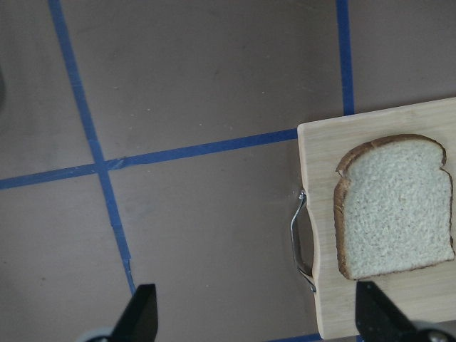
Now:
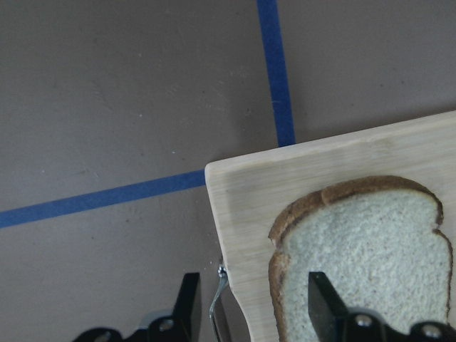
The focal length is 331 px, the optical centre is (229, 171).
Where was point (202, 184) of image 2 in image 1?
[294, 137]
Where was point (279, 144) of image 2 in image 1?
[344, 114]
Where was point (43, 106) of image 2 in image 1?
[207, 85]
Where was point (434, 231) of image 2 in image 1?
[440, 168]
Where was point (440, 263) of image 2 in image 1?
[445, 191]
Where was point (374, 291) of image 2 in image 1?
[402, 209]
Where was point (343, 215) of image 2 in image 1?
[384, 155]
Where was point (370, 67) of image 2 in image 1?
[402, 67]
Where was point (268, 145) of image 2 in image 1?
[337, 114]
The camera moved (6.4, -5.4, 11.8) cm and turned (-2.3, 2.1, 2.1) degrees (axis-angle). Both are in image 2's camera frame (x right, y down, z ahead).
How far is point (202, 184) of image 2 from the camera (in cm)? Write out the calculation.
Same point in image 1: (294, 137)
Lens distortion: small
Corrected for the turn = (294, 137) rotated by (2.3, -2.1, -2.1) degrees = (280, 122)
Parallax in x = 280 - 202 = 78 px
Pixels from centre = 280 - 229 = 51 px
Depth = (focal length * move right - pixels from centre * move ahead) / parallax = (331 * 6.4 - 51 * 11.8) / 78 = (2118.4 - 601.8) / 78 = 1516.6 / 78 = 19.4 cm
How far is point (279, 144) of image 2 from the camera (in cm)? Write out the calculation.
Same point in image 1: (344, 114)
Lens distortion: small
Corrected for the turn = (344, 114) rotated by (2.3, -2.1, -2.1) degrees = (329, 97)
Parallax in x = 329 - 279 = 50 px
Pixels from centre = 329 - 229 = 100 px
Depth = (focal length * move right - pixels from centre * move ahead) / parallax = (331 * 6.4 - 100 * 11.8) / 50 = (2118.4 - 1180) / 50 = 938.4 / 50 = 18.8 cm
